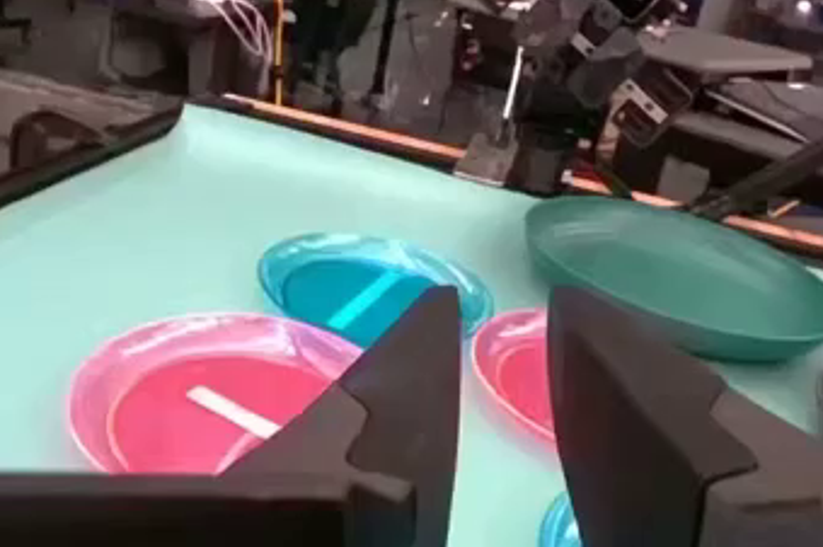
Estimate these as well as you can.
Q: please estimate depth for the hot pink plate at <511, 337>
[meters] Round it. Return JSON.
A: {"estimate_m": 0.48}
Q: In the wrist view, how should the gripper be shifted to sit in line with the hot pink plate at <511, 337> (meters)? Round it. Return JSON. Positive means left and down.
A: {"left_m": -0.04, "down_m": 0.20}
